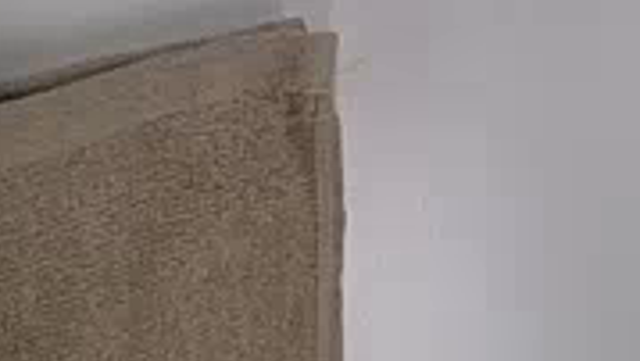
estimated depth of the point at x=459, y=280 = 30.1 cm.
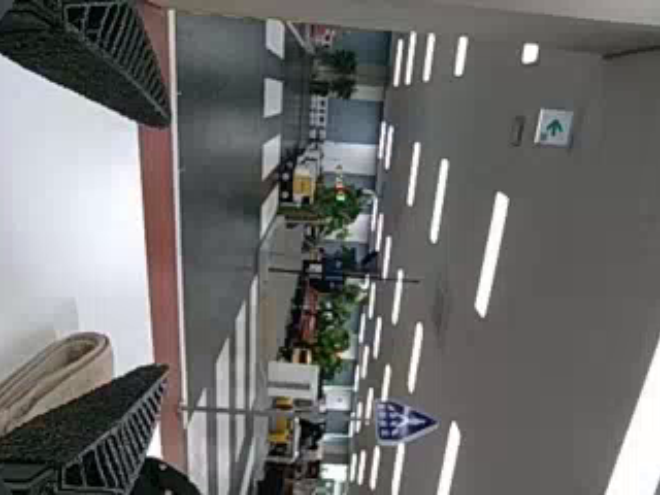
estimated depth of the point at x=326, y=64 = 1244.2 cm.
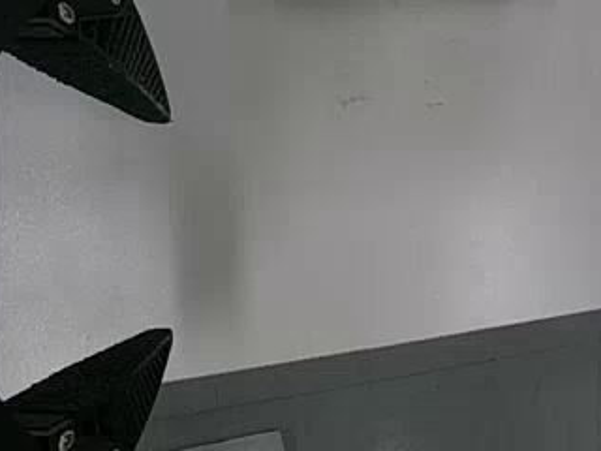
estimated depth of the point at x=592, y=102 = 24.5 cm.
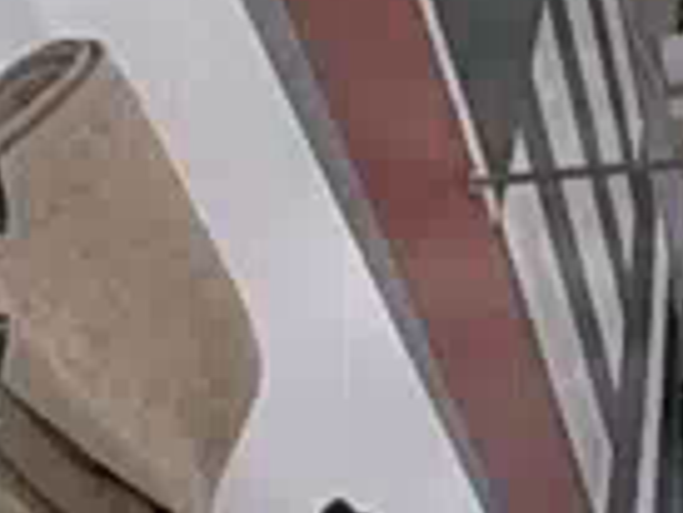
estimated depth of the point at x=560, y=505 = 467.3 cm.
